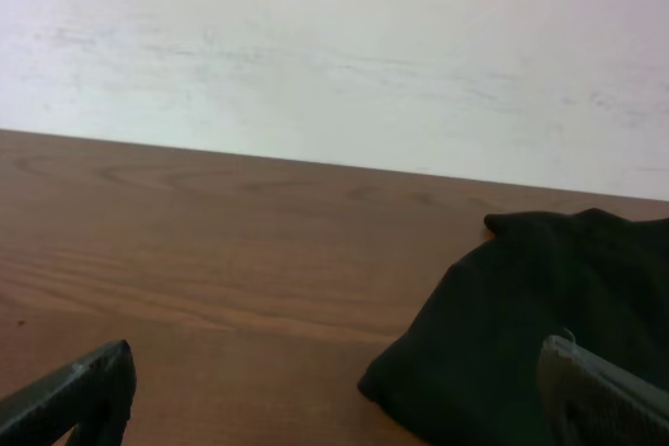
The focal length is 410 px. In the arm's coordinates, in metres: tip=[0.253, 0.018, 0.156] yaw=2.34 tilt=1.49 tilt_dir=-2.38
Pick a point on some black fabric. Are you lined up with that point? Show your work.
Black fabric: at (624, 283)
Where the gripper would land if lowered straight down: below the image
Error right in the image ≈ 0.295 m
Error up in the image ≈ 0.254 m
Image right, in the arm's axes = (cos(yaw), sin(yaw)) = (cos(2.34), sin(2.34)) = (-0.696, 0.718)
Image up, in the arm's axes = (-sin(yaw), cos(yaw)) = (-0.718, -0.696)
Move = error right × image right + error up × image up = 0.295 × (-0.696, 0.718) + 0.254 × (-0.718, -0.696) = (-0.388, 0.035) m
Goal = tip + move = (0.253, 0.018) + (-0.388, 0.035) = (-0.135, 0.053) m
Length of the move = √((-0.388)² + 0.035²) = 0.390 m
Lined up (within 0.02 m)? 0.390 ≥ 0.02, so no
